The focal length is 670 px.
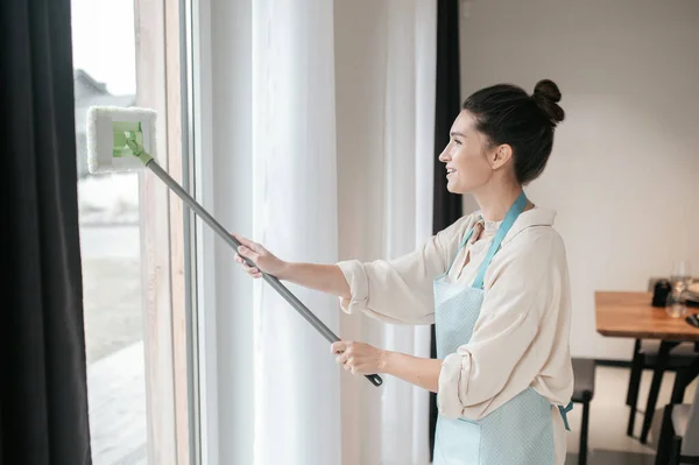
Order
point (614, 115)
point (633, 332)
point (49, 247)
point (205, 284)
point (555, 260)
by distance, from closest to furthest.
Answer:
1. point (49, 247)
2. point (555, 260)
3. point (205, 284)
4. point (633, 332)
5. point (614, 115)

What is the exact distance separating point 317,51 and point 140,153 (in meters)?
0.51

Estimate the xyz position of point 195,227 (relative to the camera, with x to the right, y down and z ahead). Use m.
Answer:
(-0.38, -0.01, 1.62)

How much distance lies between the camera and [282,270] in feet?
4.49

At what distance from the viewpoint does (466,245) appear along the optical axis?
4.84 feet

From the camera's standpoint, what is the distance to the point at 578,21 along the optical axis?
14.1 ft

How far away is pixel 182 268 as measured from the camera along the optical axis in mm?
1630

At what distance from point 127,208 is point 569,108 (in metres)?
3.55

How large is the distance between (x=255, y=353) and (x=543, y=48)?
11.7 ft

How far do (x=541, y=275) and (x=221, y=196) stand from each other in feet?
2.56

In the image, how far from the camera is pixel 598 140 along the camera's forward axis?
14.2 ft

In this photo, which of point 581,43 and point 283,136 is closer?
point 283,136

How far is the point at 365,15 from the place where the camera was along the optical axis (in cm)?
230

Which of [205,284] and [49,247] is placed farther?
[205,284]

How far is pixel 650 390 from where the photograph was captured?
10.8 ft

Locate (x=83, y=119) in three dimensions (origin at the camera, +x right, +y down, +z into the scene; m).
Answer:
(-0.52, -0.22, 1.30)

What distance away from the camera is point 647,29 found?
13.8 feet

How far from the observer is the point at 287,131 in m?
1.42

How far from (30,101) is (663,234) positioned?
4.29 m

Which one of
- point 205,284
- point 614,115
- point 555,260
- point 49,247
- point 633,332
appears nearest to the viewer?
point 49,247

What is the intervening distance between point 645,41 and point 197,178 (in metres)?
3.62

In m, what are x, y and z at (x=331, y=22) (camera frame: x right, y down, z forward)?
(-0.04, -0.47, 1.50)

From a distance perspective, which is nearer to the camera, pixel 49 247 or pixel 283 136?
pixel 49 247
